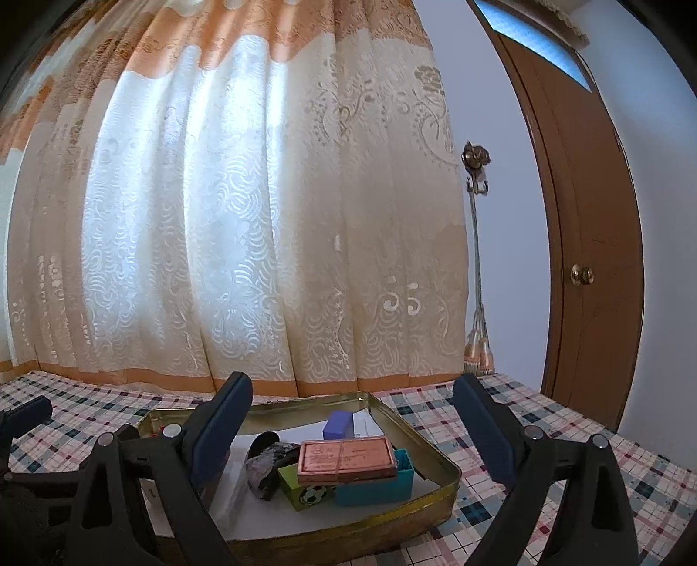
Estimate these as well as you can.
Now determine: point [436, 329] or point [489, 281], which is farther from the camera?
Point [489, 281]

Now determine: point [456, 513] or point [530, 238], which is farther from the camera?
Point [530, 238]

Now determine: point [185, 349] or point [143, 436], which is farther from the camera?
Point [185, 349]

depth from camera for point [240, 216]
About 14.4 in

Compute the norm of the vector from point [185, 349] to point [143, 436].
About 7.8 in

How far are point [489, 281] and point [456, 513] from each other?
About 18.4 in

